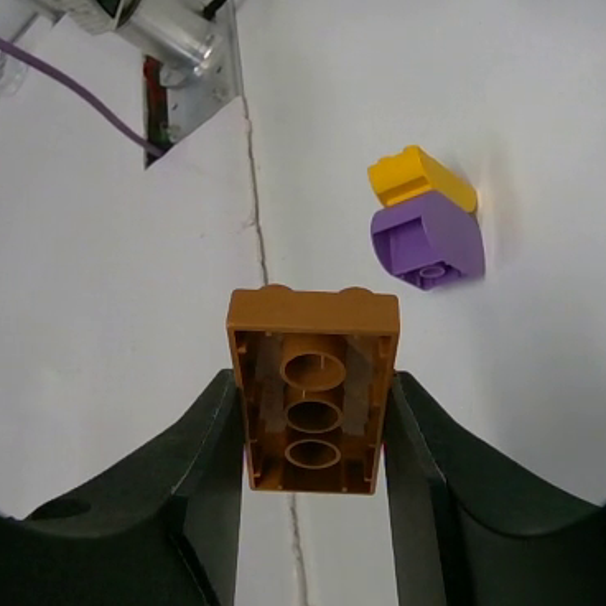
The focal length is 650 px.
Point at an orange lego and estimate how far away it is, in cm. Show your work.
Position in the image: (312, 354)
Endpoints: (240, 386), (388, 392)
Apparent span = sqrt((388 - 240)**2 + (392 - 386)**2) = 148 px
Real span ~ 3.0 cm
Distance from the camera = focal length * real span / apparent span = 650 * 3.0 / 148 = 13.2 cm
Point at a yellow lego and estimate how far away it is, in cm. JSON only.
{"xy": [404, 175], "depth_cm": 32.8}
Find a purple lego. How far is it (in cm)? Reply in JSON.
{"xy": [425, 239], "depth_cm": 32.0}
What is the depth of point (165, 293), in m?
0.528
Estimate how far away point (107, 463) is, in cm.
51.9
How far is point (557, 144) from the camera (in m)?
0.341
